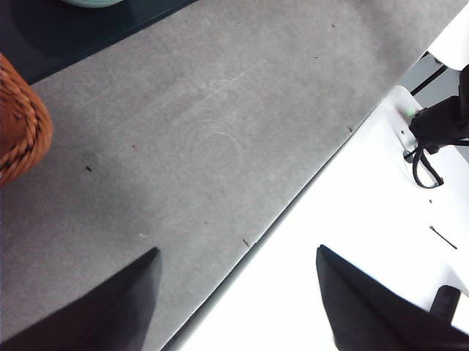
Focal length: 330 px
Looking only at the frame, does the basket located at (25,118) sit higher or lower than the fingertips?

Higher.

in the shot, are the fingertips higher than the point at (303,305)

Yes.

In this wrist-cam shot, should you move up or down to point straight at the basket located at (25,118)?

Up.

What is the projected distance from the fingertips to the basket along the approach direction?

0.111 m.

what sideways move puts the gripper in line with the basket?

Left by 0.140 m.

